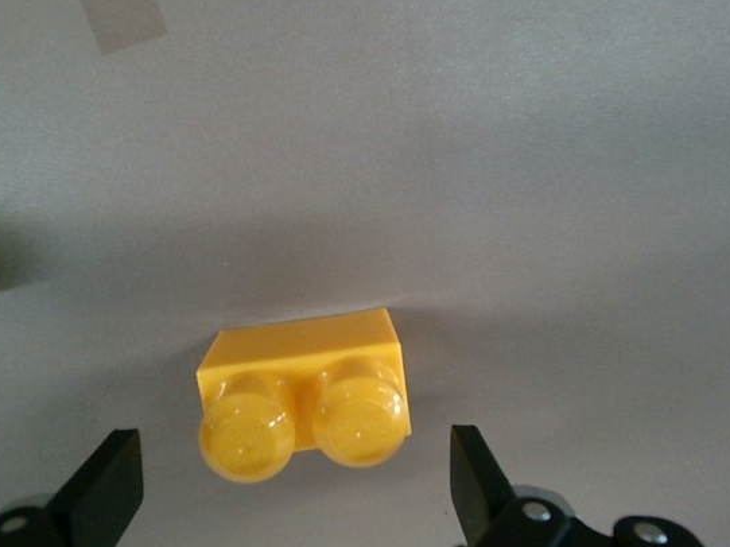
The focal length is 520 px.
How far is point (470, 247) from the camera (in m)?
0.189
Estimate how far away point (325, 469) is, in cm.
20.0
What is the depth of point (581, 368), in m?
0.197
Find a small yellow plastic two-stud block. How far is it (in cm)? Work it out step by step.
Position in the image: (287, 388)
Endpoints: (204, 410), (405, 383)
Size in pixels = √((405 - 204)² + (410 - 383)²) = 203 px
Physical size ≈ 5.9 cm
Distance = focal length · physical size / size in pixels = 520 · 5.9 / 203 = 15.1 cm
